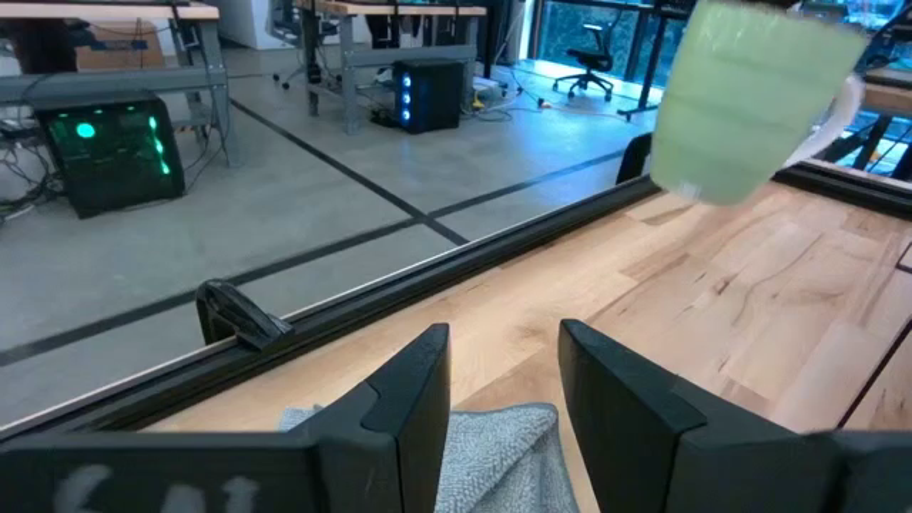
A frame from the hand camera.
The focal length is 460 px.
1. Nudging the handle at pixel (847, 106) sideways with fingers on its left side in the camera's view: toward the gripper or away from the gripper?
away from the gripper
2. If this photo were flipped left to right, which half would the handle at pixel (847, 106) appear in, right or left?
left
